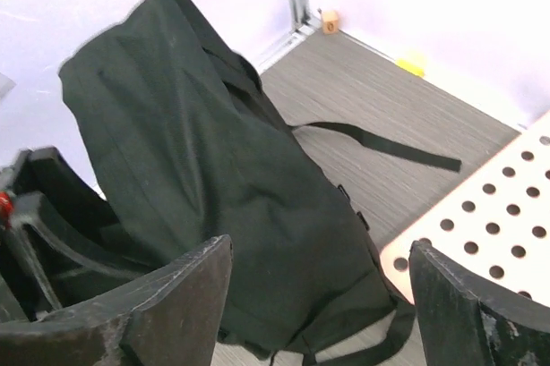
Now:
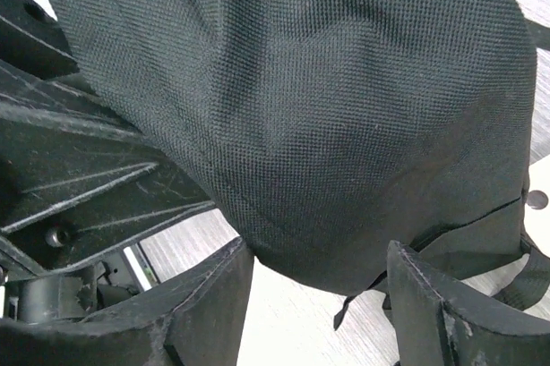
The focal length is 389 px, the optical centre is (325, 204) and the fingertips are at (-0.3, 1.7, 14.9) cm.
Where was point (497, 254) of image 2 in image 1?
[378, 308]
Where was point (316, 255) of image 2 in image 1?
[250, 318]
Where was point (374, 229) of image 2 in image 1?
[285, 299]
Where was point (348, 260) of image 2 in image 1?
[275, 318]
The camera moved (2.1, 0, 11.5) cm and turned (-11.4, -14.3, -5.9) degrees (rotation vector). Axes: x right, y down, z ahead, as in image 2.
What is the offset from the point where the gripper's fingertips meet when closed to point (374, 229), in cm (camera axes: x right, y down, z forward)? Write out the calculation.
Match in image 1: (285, 299)
Lens distortion: small
Without the rotation = (285, 299) rotated by (11.4, 14.3, 5.9) degrees = (377, 220)
Disparity in y = 220 - 229 = -9 px, too small to triangulate
Depth ≈ 15.2 cm
Right of the camera = (x - centre x) · depth / focal length = (374 - 325) · 15.2 / 389 = 1.9 cm
Down from the camera = (y - centre y) · depth / focal length = (229 - 204) · 15.2 / 389 = 1.0 cm
Offset = (right, down, depth) - fingertips = (1.9, 1.0, 15.2) - (-0.3, 1.7, 14.9) = (2.2, -0.7, 0.3) cm
Between the fingers? maybe
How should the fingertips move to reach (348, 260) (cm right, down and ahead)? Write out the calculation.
Match in image 1: (275, 318)
Lens distortion: small
Without the rotation = (275, 318) rotated by (11.4, 14.3, 5.9) degrees = (366, 237)
Disparity in y = 237 - 260 = -23 px
Pixels from centre = 237 - 204 = 33 px
Depth = (focal length · move down - pixels from centre · move ahead) / disparity = (389 · 0 - 33 · 11.5) / (-23) = (0 - 379.5) / (-23) = -379.5 / (-23) = 16.5 cm
Right of the camera = (x - centre x) · depth / focal length = (348 - 325) · 16.5 / 389 = 1.0 cm
Down from the camera = (y - centre y) · depth / focal length = (260 - 204) · 16.5 / 389 = 2.4 cm
Offset = (right, down, depth) - fingertips = (1.0, 2.4, 16.5) - (-0.3, 1.7, 14.9) = (1.3, 0.7, 1.6) cm
Between the fingers? maybe
